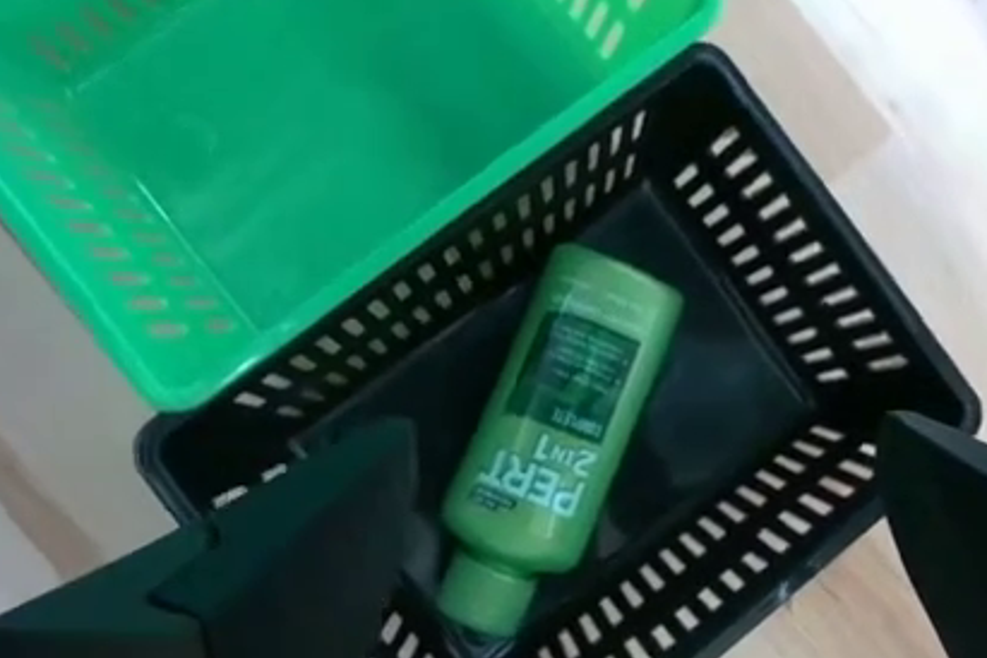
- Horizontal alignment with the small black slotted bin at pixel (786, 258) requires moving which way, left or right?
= right
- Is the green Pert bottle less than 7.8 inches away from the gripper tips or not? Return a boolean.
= true
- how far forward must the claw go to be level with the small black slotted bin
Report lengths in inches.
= 4.0
